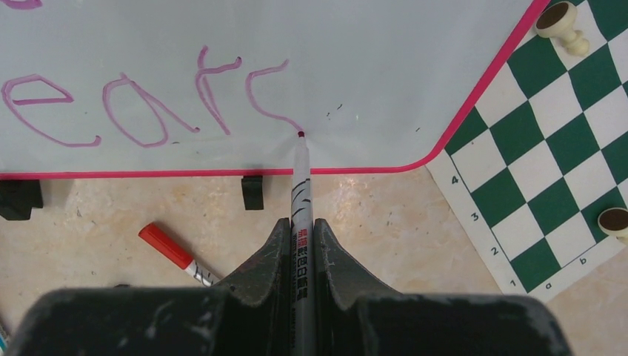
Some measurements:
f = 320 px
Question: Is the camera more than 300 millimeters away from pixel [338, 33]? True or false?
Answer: false

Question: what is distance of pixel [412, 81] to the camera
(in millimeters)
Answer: 153 millimeters

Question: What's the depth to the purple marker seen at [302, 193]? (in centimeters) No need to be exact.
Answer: 15 centimeters

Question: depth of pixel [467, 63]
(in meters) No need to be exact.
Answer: 0.15 meters

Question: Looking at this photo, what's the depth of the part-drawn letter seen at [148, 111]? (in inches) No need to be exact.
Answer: 6 inches

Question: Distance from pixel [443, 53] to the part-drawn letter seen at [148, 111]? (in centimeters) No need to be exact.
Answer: 14 centimeters

